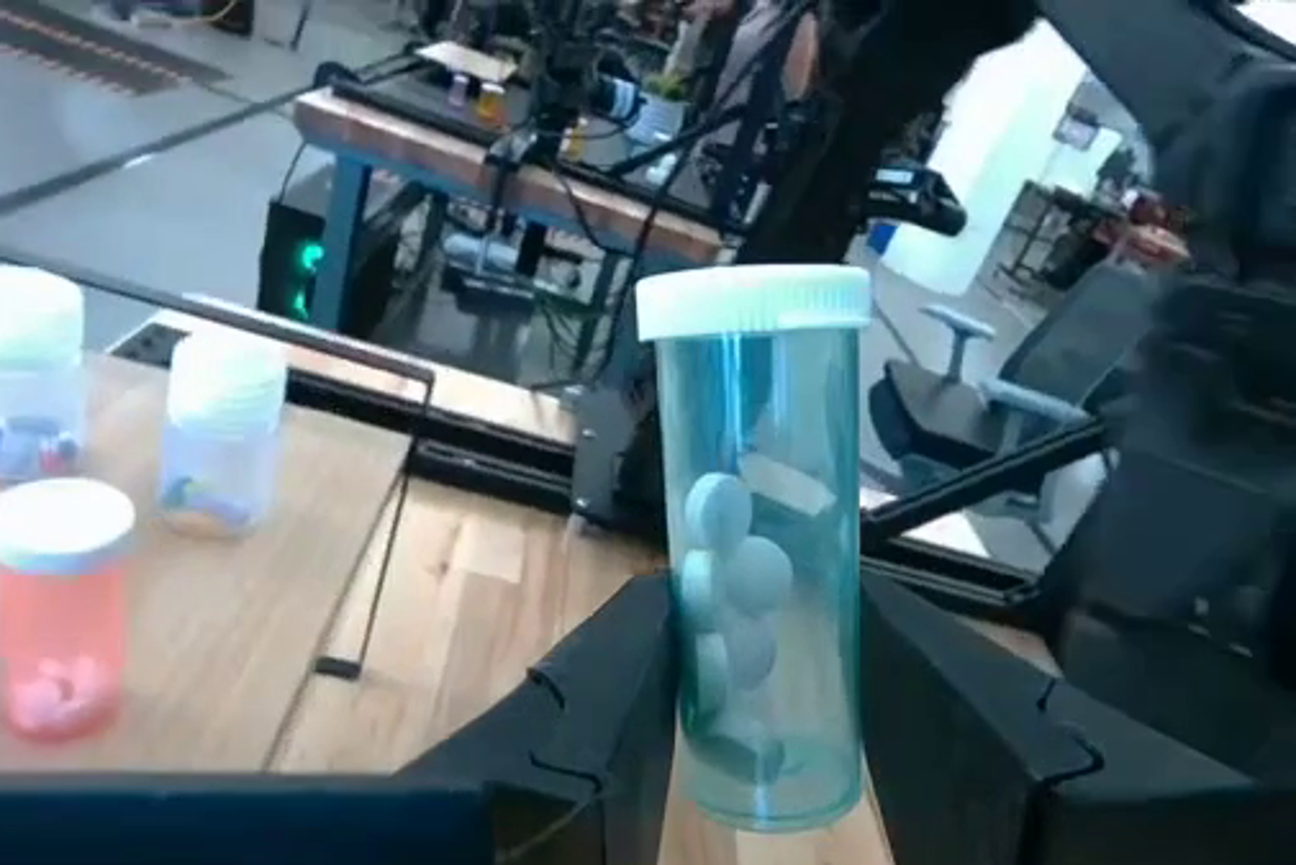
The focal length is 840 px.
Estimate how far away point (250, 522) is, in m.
0.290
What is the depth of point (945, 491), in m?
0.648
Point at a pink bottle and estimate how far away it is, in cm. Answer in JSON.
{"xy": [55, 530], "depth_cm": 18.4}
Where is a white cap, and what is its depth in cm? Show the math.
Pixel: (794, 296)
Opposite edges: (636, 306), (867, 292)
Span in the image = sqrt((867 - 636)^2 + (306 - 292)^2) = 231 px
Real span: about 2.5 cm
Depth = focal length * real span / span in the image = 840 * 2.5 / 231 = 9.1 cm
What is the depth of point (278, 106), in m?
4.069
